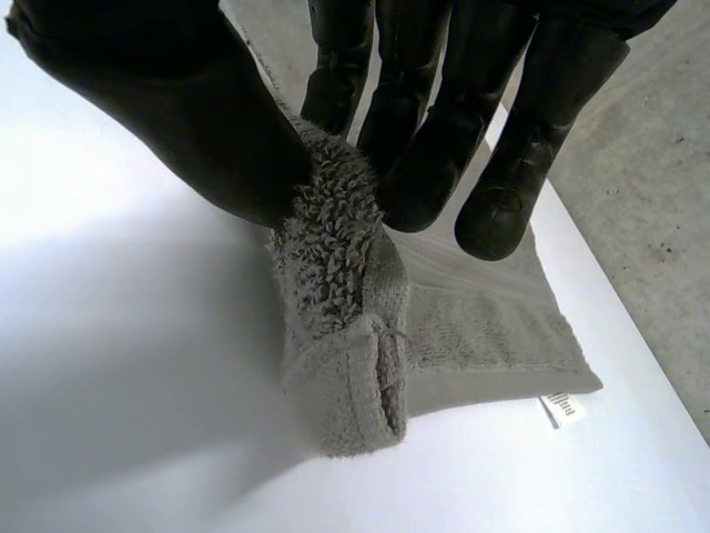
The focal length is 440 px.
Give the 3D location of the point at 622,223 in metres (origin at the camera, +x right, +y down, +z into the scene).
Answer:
(0.361, -0.052, 0.576)

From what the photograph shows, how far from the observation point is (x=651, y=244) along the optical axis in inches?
21.76

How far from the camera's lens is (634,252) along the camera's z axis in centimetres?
56.7

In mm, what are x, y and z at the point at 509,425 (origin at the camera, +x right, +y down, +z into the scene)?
(98, 101, 270)

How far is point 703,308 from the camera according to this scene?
1.695ft

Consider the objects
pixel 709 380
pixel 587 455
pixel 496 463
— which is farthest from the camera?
pixel 709 380

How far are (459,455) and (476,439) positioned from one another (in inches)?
0.78

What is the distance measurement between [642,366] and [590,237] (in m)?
0.187

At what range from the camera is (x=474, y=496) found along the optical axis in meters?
0.222

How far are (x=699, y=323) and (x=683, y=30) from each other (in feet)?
1.169

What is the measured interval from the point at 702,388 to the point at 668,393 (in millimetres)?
46

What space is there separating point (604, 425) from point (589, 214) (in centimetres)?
34.1

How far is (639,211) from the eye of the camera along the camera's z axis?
1.842 feet

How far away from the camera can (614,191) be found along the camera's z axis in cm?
58.3

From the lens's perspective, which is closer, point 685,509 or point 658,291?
point 685,509

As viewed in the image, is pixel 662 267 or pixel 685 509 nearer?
pixel 685 509

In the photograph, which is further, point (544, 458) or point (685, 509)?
point (685, 509)

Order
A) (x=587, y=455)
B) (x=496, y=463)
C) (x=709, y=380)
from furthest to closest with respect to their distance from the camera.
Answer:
(x=709, y=380)
(x=587, y=455)
(x=496, y=463)

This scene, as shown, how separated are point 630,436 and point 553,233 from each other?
0.233 m

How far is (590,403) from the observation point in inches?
14.22

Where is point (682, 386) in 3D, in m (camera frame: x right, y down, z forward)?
(0.407, 0.152, 0.531)

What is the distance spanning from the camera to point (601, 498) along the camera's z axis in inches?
11.84

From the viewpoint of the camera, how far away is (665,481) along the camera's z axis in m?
0.385
